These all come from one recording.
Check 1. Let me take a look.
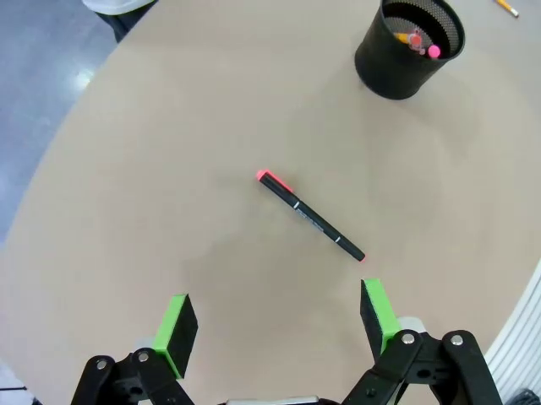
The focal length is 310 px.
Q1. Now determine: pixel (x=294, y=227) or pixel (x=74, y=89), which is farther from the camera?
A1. I'd go with pixel (x=74, y=89).

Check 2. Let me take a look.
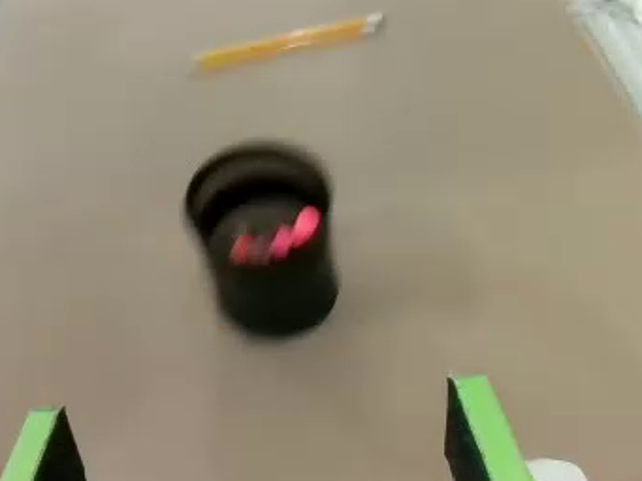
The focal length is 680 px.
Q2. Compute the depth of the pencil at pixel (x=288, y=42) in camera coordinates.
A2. I'd say 59 centimetres.

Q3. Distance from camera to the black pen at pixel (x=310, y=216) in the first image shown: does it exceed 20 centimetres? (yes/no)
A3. Yes

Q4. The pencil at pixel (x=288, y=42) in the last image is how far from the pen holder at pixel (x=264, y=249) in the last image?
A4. They're about 31 centimetres apart.

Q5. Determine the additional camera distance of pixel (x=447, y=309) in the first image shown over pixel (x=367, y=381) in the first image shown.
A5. About 22 centimetres further away.

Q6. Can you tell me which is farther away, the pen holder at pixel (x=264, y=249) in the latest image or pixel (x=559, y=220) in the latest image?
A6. Pixel (x=559, y=220) in the latest image is the more distant one.

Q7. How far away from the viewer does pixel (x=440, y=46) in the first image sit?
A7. I'd estimate 24 centimetres.

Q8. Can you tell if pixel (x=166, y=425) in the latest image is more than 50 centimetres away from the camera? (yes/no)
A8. No

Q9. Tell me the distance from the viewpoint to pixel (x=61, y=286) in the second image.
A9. Roughly 46 centimetres.

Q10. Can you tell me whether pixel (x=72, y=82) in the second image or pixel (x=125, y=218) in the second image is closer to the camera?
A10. Should be pixel (x=125, y=218) in the second image.

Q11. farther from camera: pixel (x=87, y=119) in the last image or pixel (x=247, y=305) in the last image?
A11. My answer is pixel (x=87, y=119) in the last image.

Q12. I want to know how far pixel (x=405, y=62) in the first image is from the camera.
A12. 23 centimetres from the camera.

